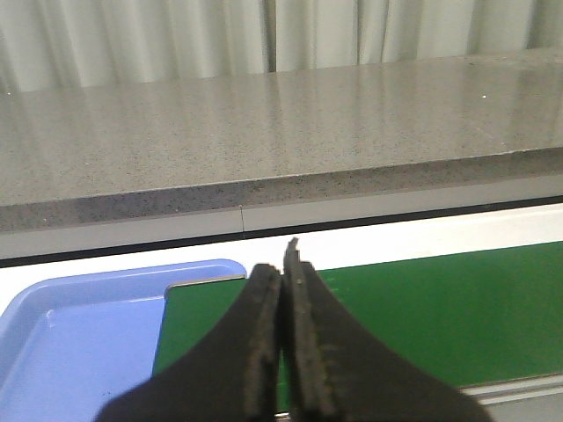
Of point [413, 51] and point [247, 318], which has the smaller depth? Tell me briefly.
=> Point [247, 318] is closest.
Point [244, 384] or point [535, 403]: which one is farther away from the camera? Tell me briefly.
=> The farther one is point [535, 403].
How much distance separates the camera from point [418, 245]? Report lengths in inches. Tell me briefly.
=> 22.7 inches, roughly.
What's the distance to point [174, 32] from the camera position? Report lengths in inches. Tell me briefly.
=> The camera is 42.2 inches from point [174, 32].
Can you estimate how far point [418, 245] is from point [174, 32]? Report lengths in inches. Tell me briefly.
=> It comes to 32.1 inches.
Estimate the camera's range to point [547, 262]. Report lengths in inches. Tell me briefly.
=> About 16.4 inches.
